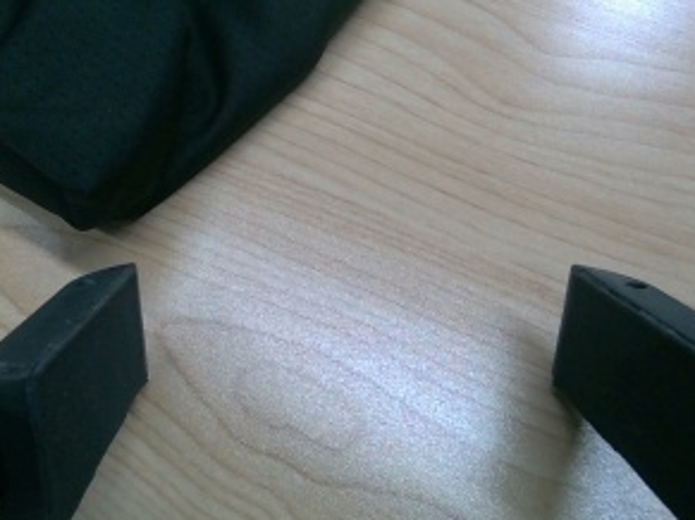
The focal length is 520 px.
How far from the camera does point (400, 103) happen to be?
139 mm

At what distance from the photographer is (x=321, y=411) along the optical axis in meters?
0.100

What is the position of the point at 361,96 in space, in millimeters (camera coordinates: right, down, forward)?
(4, -44, 139)

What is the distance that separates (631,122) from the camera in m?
0.141

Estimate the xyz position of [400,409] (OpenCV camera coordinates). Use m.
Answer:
(0.010, 0.029, 0.102)

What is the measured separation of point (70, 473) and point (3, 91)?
7.7 centimetres

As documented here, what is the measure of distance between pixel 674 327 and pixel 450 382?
0.044 m

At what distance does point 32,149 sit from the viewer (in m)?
0.094

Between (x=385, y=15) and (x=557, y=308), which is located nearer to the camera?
(x=557, y=308)

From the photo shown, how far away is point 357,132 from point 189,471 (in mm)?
88

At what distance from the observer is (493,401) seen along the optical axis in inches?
4.08

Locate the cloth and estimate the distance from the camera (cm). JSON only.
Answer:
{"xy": [75, 87], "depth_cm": 10.0}

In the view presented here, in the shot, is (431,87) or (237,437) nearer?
(237,437)

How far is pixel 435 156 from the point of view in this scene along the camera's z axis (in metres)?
0.132

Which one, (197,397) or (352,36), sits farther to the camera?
(352,36)

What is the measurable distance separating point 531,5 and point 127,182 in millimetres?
132

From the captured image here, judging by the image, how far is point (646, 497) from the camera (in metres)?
0.098

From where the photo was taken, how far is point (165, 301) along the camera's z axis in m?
0.108
